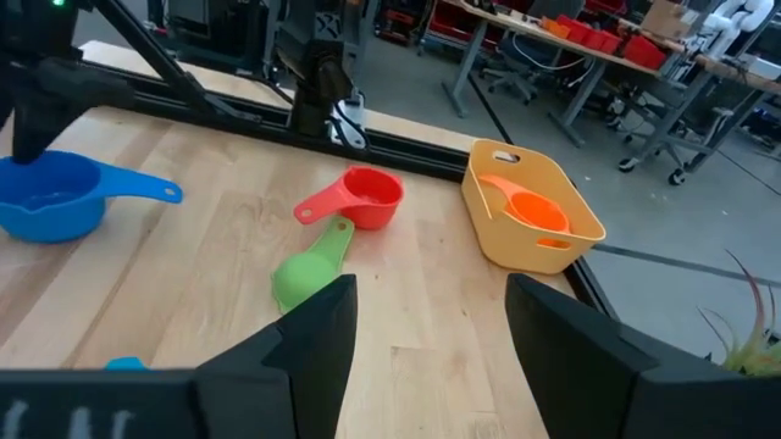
### side-to-side offset of the red measuring cup at (356, 201) from fingertips
49mm to the left

### Would the gripper have to move left or right to meet the yellow-orange basket at (514, 242)?
right

### In this picture, the blue cup at (55, 189) is left of the gripper or right?
left

### How far is the blue cup at (55, 189) beyond where the jaws currently end, along the gripper axis?
247mm

